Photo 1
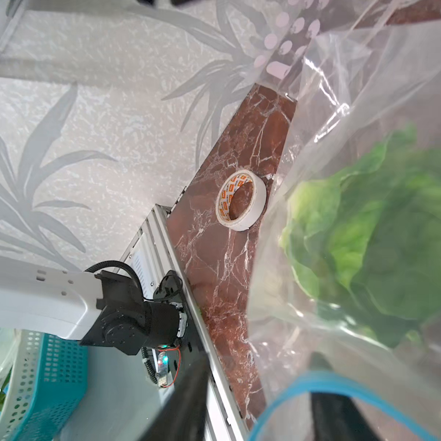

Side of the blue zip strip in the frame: right.
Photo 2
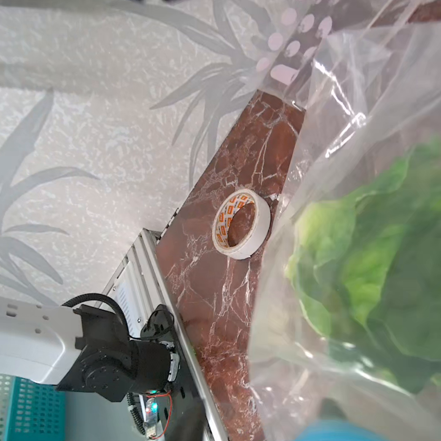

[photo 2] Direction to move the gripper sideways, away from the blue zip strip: left.
